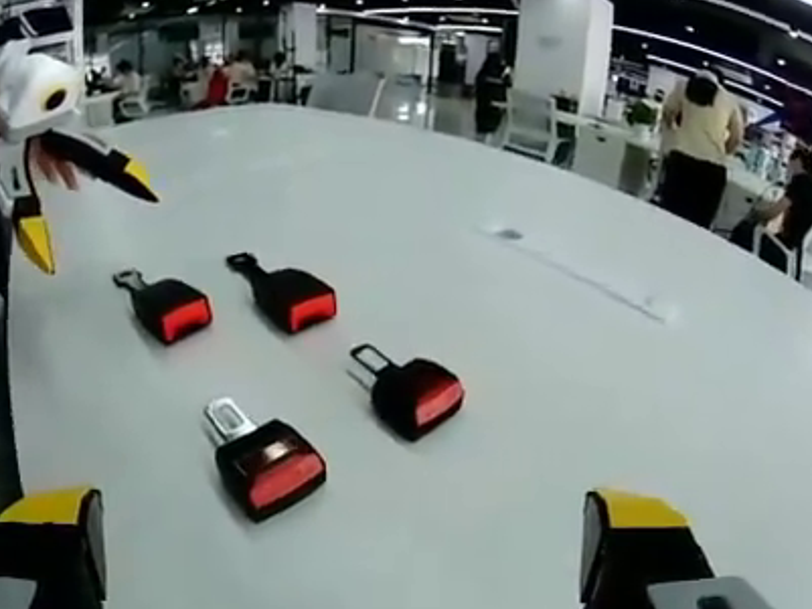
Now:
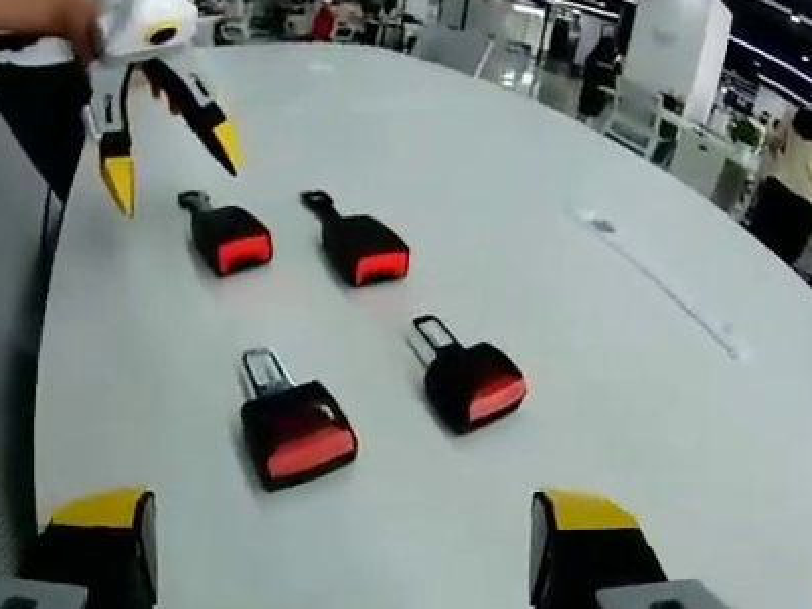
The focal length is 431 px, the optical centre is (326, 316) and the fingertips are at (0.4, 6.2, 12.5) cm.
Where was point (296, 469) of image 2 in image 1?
[275, 497]
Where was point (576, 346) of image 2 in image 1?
[503, 347]
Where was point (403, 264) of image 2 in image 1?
[332, 304]
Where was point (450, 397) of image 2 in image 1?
[397, 411]
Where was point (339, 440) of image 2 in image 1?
[308, 464]
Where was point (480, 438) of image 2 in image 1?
[432, 441]
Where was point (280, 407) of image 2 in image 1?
[248, 447]
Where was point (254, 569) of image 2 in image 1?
[257, 593]
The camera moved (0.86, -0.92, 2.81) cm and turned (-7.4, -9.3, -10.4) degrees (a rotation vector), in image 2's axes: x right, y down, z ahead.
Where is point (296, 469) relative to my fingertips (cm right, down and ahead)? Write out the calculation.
Same point in image 1: (275, 497)
Lens distortion: too large to triangulate
Depth ≈ 19.8 cm
Right of the camera ≈ -1.4 cm
Down from the camera ≈ 7.4 cm
Offset = (right, down, depth) − fingertips = (-1.4, 7.4, 19.8) − (0.4, 6.2, 12.5) = (-1.8, 1.2, 7.3) cm
If I closed now, would that point be between the fingertips? no
